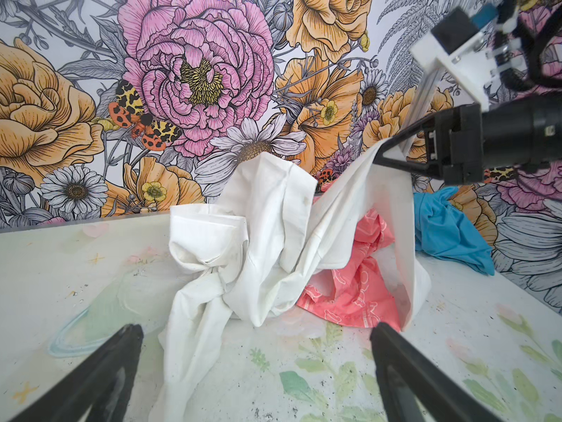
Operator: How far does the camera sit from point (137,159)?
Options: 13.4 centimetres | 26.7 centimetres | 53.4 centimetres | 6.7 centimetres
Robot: 53.4 centimetres
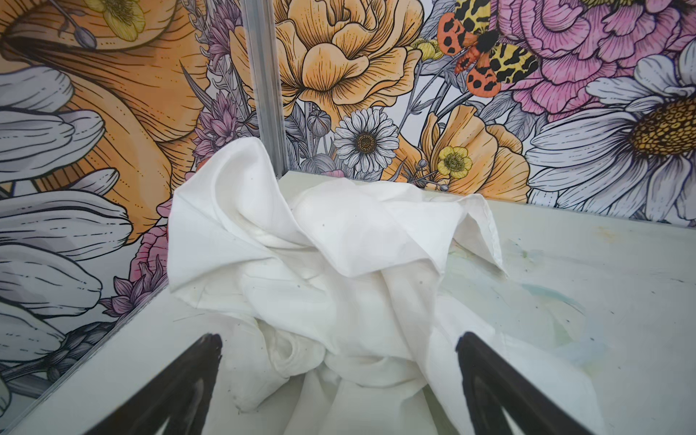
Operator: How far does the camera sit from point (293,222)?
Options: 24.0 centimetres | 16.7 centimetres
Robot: 16.7 centimetres
